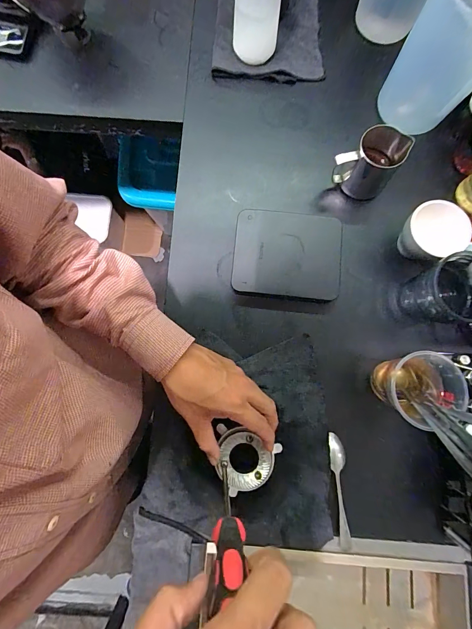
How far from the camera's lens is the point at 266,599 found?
0.176 m

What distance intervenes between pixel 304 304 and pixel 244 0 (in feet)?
1.458

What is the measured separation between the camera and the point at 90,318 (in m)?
0.354

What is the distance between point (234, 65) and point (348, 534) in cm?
75.7

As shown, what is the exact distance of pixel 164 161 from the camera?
0.975 m

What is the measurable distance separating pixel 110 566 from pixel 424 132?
1.697 m

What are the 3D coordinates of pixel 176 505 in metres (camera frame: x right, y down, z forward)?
(-0.082, 0.252, 0.459)

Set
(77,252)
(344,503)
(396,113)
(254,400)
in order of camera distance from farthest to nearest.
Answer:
(396,113) > (344,503) > (254,400) > (77,252)

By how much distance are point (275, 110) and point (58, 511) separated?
61.9 cm

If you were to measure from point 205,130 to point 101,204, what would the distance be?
80.6cm

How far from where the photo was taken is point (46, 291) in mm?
335

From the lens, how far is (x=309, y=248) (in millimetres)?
469

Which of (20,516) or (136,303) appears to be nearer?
(20,516)

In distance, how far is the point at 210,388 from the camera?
36.2cm

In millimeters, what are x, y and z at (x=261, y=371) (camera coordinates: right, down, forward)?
(36, 75, 467)

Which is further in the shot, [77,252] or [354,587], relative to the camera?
[354,587]

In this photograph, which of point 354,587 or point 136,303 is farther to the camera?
point 354,587

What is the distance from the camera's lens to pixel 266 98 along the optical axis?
0.528 metres

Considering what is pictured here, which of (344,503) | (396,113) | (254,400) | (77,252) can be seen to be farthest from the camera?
(396,113)

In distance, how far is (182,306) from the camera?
1.594 ft

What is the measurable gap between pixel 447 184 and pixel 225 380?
496 millimetres

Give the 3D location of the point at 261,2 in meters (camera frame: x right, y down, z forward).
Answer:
(0.035, -0.437, 0.400)

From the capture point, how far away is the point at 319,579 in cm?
48.9
